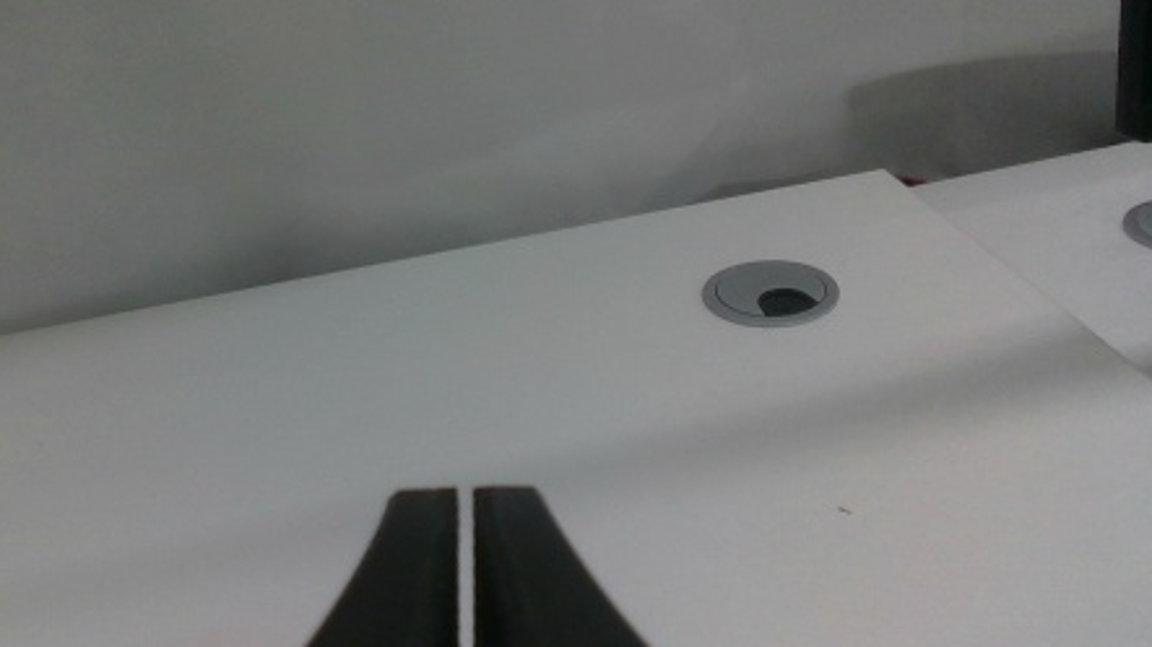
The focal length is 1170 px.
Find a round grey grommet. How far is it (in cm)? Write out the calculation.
Position in the image: (771, 292)
Edges: (703, 293), (838, 293)
Size in pixels = 838 - 703 = 135 px
Real size ≈ 5.7 cm
Distance = focal length * real size / size in pixels = 1170 * 5.7 / 135 = 49.4 cm
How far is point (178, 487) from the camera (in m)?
0.453
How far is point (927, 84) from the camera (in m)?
0.663
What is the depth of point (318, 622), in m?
0.380
